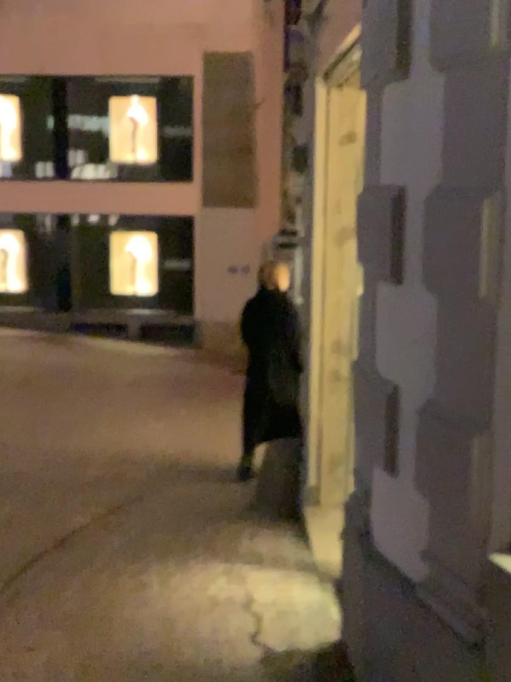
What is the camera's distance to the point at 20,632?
3604 millimetres

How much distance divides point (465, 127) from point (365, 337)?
29.9 inches

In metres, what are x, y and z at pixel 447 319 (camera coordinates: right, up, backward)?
(0.48, 0.06, -2.43)

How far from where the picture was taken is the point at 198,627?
370 cm

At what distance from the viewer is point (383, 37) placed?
8.57 feet

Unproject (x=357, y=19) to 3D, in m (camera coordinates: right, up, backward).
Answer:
(0.38, 1.22, -3.69)

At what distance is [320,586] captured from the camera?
14.1 feet

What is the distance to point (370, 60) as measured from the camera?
2.67m

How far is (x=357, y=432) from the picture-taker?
9.45 feet

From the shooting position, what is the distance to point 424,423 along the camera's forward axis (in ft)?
8.52

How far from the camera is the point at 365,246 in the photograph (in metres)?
2.80

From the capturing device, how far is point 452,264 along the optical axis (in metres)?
2.38

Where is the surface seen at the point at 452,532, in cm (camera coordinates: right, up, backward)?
(49, -48, -243)
